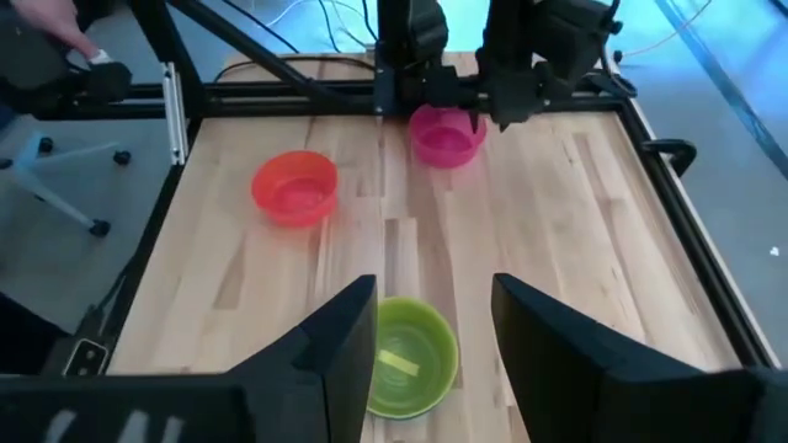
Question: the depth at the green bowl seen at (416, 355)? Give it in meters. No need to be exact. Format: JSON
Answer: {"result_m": 0.43}

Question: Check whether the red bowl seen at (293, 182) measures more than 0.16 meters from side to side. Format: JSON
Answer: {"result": false}

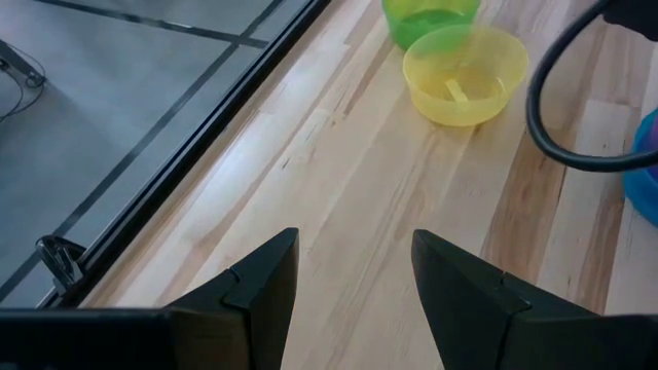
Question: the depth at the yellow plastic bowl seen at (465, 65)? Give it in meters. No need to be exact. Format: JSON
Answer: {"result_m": 0.38}

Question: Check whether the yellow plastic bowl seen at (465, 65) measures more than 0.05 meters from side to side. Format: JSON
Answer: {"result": true}

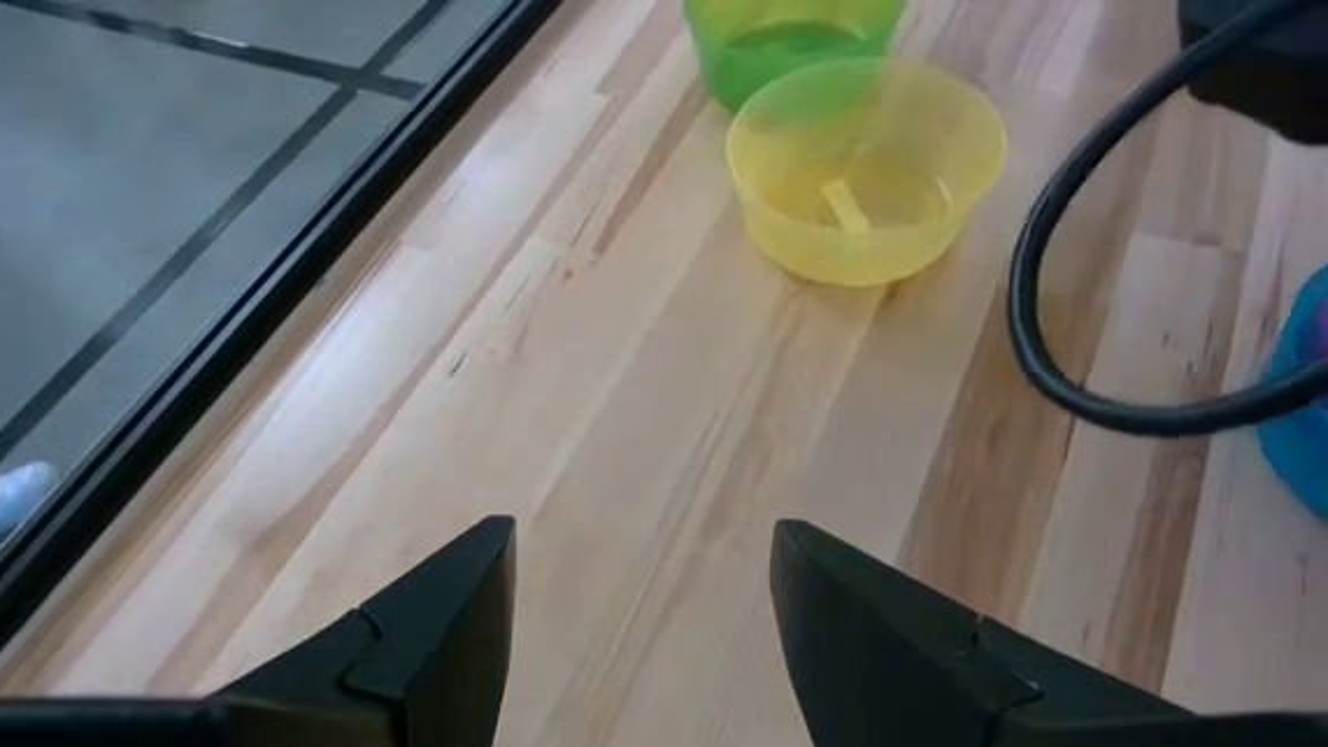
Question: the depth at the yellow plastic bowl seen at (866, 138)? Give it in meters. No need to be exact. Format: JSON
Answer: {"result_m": 0.38}

